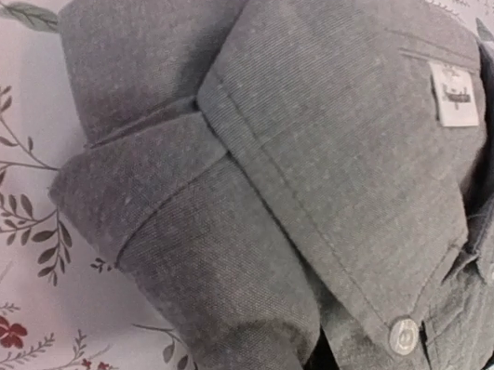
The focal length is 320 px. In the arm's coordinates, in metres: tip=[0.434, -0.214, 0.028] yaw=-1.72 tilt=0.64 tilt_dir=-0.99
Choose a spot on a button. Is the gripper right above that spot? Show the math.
Button: at (405, 330)
Spot straight below the gripper: (258, 303)
Offset right in the picture ≈ 0.023 m
Offset up in the picture ≈ 0.007 m (as if seen from straight overhead; perspective puts the point's pixel below the landing spot)
Picture right, in the arm's axes = (cos(yaw), sin(yaw)) = (cos(-1.72), sin(-1.72)) = (-0.149, -0.989)
Picture up, in the arm's axes = (-sin(yaw), cos(yaw)) = (0.989, -0.149)
Move = offset right × picture right + offset up × picture up = 0.023 × (-0.149, -0.989) + 0.007 × (0.989, -0.149) = (0.003, -0.024) m
Target = tip + move = (0.434, -0.214) + (0.003, -0.024) = (0.437, -0.238) m
Length of the move = √(0.003² + (-0.024)²) = 0.024 m
Lined up (within 0.02 m)? 0.024 ≥ 0.02, so no
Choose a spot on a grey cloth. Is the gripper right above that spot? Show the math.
Grey cloth: at (271, 175)
Spot straight below the gripper: (258, 303)
Offset right in the picture ≈ -0.017 m (as if seen from straight overhead; perspective puts the point's pixel right of the landing spot)
Offset up in the picture ≈ 0.053 m
Picture right, in the arm's axes = (cos(yaw), sin(yaw)) = (cos(-1.72), sin(-1.72)) = (-0.149, -0.989)
Picture up, in the arm's axes = (-sin(yaw), cos(yaw)) = (0.989, -0.149)
Move = offset right × picture right + offset up × picture up = -0.017 × (-0.149, -0.989) + 0.053 × (0.989, -0.149) = (0.055, 0.009) m
Target = tip + move = (0.434, -0.214) + (0.055, 0.009) = (0.489, -0.205) m
Length of the move = √(0.055² + 0.009²) = 0.056 m
Lined up (within 0.02 m)? 0.056 ≥ 0.02, so no
